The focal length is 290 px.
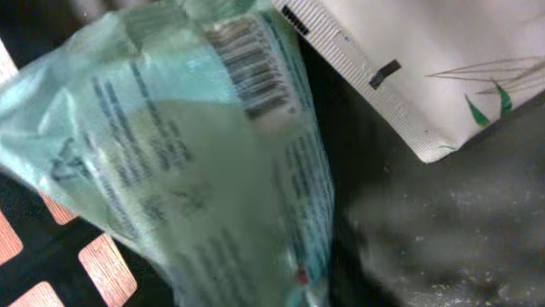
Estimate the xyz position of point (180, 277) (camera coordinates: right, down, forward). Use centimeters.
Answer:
(-2.1, 2.8, 6.4)

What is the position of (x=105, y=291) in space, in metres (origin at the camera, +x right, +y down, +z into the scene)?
(-0.054, 0.045, 0.091)

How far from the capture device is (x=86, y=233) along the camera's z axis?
89 millimetres

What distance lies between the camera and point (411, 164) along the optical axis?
0.09 m

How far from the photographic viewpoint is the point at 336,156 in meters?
0.10

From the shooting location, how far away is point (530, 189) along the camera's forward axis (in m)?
0.09

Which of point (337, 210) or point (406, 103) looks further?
point (337, 210)

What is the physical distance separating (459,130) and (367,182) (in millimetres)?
32

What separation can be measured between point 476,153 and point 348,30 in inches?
2.41

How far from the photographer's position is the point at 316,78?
0.293ft

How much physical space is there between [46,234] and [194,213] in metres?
0.05

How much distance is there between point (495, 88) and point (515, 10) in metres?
0.02

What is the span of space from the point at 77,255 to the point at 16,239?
1.7 cm

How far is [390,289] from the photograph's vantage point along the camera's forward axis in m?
0.11

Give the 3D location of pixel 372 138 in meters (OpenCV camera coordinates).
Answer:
(0.033, -0.005, 0.093)

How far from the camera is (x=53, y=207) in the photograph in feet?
0.27

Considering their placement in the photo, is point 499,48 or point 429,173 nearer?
point 499,48

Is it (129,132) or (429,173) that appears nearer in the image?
(129,132)

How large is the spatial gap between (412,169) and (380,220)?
0.02 m

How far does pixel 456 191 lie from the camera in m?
0.09

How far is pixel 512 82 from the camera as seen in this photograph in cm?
6.7
